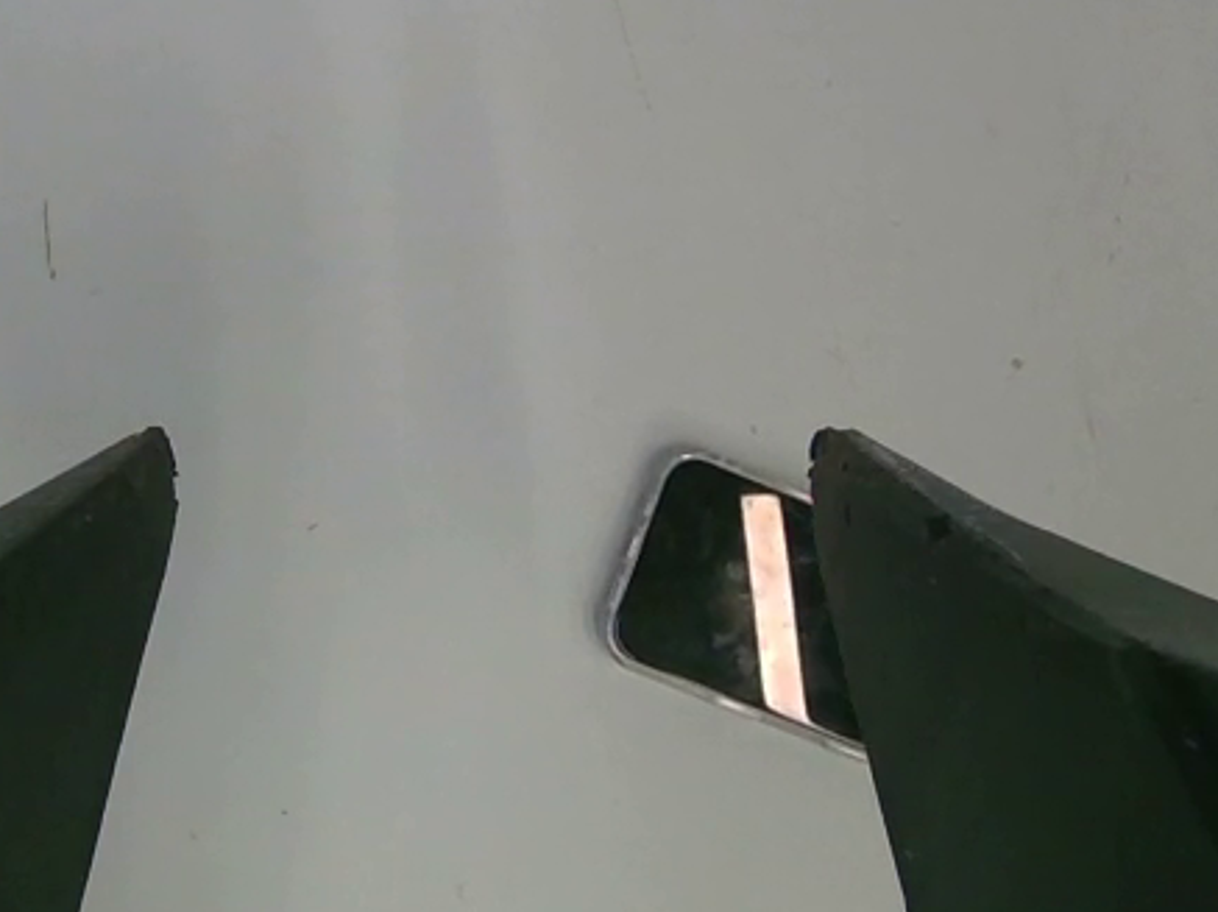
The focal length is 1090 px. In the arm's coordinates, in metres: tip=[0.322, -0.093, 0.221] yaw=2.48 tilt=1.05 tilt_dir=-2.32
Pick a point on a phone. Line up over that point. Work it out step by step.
Phone: at (720, 598)
Where the gripper would land: (402, 493)
Error right in the image ≈ 0.106 m
Error up in the image ≈ -0.035 m
Image right, in the arm's axes = (cos(yaw), sin(yaw)) = (cos(2.48), sin(2.48)) = (-0.789, 0.614)
Image up, in the arm's axes = (-sin(yaw), cos(yaw)) = (-0.614, -0.789)
Move = error right × image right + error up × image up = 0.106 × (-0.789, 0.614) + (-0.035) × (-0.614, -0.789) = (-0.062, 0.093) m
Goal = tip + move = (0.322, -0.093) + (-0.062, 0.093) = (0.260, 0.000) m
Length of the move = √((-0.062)² + 0.093²) = 0.112 m
Already lined up (within 0.02 m)? 0.112 ≥ 0.02, so no
